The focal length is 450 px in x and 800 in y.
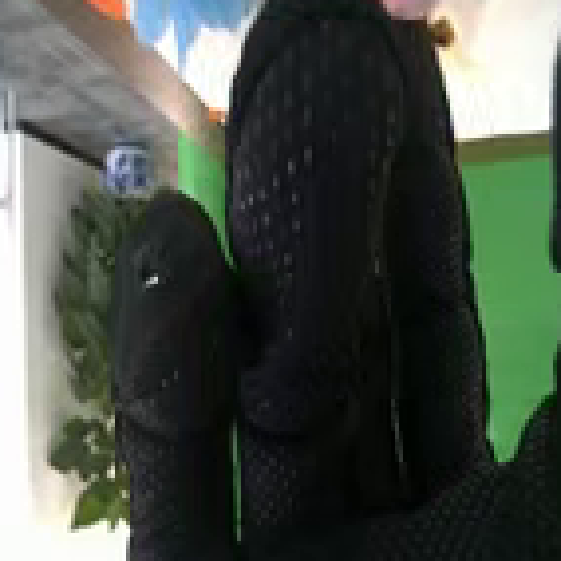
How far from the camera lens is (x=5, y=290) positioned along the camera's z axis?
2486mm

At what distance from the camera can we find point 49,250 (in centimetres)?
256.4

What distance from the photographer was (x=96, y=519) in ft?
8.690

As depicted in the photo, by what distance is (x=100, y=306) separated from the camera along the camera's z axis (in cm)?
257.1

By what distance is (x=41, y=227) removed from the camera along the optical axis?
8.306 feet

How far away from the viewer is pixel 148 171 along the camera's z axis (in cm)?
256.2
